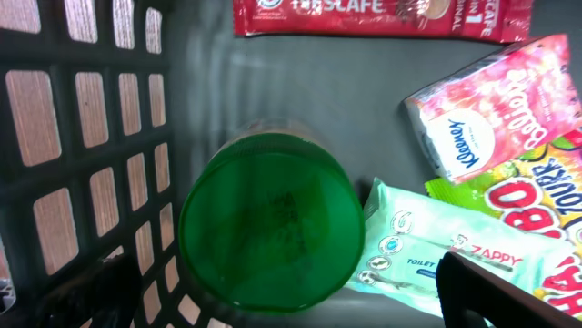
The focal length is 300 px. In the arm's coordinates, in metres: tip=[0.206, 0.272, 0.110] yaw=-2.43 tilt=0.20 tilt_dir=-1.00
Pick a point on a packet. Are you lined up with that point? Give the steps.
Packet: pixel (482, 19)
Going straight down, the gripper lands at: (288, 253)
Error right in the picture ≈ 0.102 m
Error up in the picture ≈ 0.092 m
Picture right, in the arm's axes = (cos(yaw), sin(yaw)) = (cos(-2.43), sin(-2.43)) = (-0.757, -0.653)
Picture up, in the arm's axes = (-sin(yaw), cos(yaw)) = (0.653, -0.757)
Move = error right * picture right + error up * picture up = 0.102 * (-0.757, -0.653) + 0.092 * (0.653, -0.757) = (-0.017, -0.136) m
Target = tip + move = (0.206, 0.272) + (-0.017, -0.136) = (0.189, 0.136) m
Distance to move = sqrt((-0.017)^2 + (-0.136)^2) = 0.137 m
Lined up (within 0.02 m)? 0.137 >= 0.02, so no
